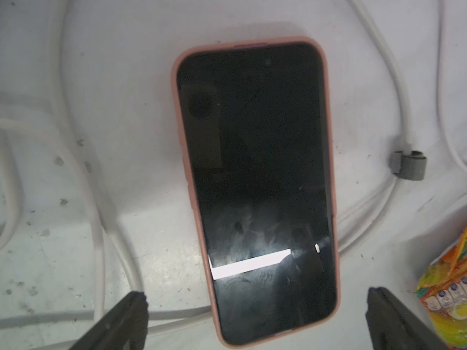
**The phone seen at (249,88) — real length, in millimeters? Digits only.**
152

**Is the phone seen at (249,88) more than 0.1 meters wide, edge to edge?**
no

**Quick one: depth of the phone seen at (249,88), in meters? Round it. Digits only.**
0.12

